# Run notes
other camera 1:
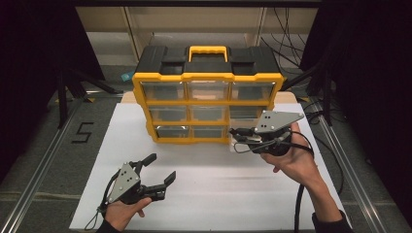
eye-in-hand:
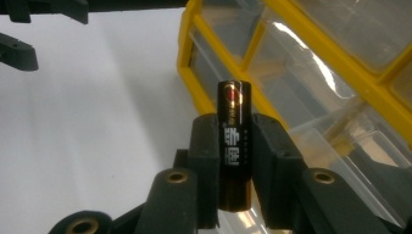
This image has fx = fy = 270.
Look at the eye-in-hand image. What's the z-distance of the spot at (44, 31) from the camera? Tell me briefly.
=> It's roughly 452 mm from the lens.
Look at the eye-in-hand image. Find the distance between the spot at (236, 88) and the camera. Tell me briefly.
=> 94 mm.
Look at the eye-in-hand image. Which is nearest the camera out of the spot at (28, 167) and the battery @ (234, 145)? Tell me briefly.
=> Looks like the battery @ (234, 145).
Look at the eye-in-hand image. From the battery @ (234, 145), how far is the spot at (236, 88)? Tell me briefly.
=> Looks like 20 mm.
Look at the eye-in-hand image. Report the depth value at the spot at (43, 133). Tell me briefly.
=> That's 336 mm.
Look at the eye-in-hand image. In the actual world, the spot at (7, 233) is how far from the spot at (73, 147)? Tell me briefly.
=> Somewhere around 109 mm.
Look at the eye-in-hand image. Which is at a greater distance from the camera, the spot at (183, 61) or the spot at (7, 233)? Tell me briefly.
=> The spot at (183, 61) is the more distant one.
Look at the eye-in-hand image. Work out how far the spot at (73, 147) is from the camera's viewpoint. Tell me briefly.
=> Around 333 mm.
